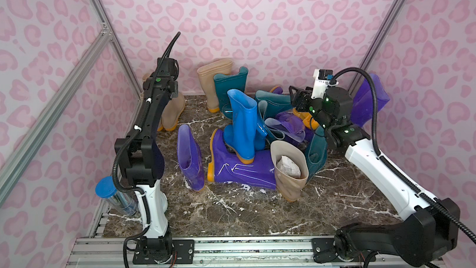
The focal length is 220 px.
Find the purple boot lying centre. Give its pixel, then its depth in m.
(224, 166), 0.877 m
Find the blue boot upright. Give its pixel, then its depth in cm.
(245, 135), 81.0 cm
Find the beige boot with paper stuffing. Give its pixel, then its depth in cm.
(290, 159), 74.8 cm
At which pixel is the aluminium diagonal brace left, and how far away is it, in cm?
(19, 157), 54.8 cm
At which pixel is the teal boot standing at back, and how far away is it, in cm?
(224, 83), 94.2 cm
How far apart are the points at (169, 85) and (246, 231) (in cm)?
57.9
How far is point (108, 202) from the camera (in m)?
0.709
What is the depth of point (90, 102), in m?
0.875
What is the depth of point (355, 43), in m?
1.039
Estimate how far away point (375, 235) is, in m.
0.541
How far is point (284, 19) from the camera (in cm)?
95.6
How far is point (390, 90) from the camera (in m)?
0.968
